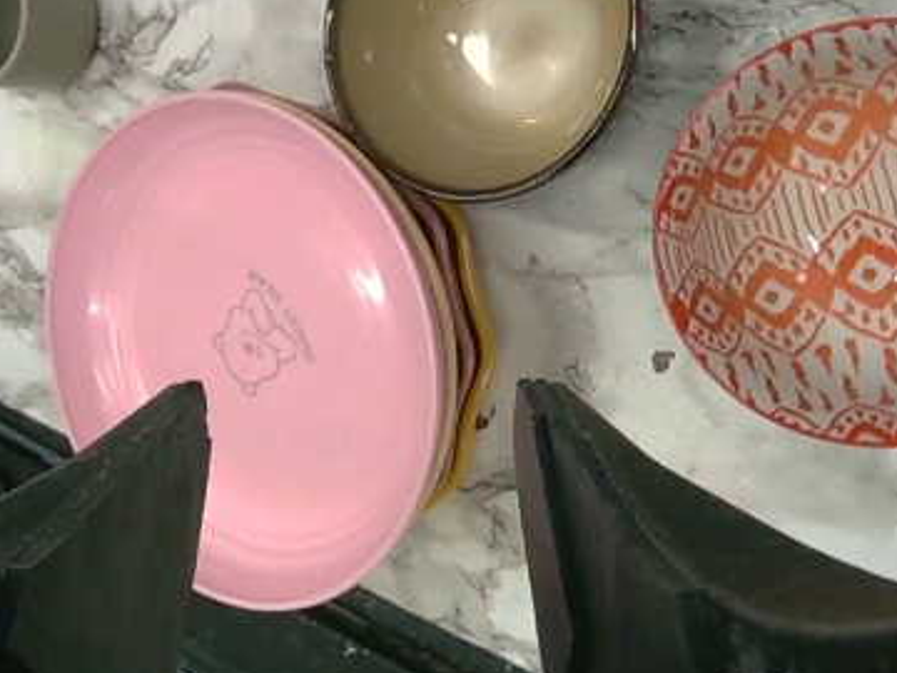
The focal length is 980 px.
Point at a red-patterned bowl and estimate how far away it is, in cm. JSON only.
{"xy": [888, 233], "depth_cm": 30.7}
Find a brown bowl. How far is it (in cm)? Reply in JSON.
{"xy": [484, 21], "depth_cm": 36.4}
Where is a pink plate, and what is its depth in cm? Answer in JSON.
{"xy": [252, 382], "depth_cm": 39.4}
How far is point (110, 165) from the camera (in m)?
0.396
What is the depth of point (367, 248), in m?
0.349
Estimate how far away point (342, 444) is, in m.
0.372
